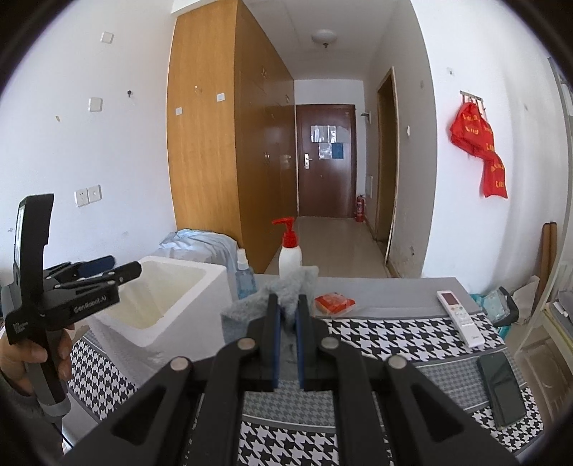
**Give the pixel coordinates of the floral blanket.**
I can't find the floral blanket in this picture.

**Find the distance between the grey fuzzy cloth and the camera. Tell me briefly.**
About 0.13 m from the camera.

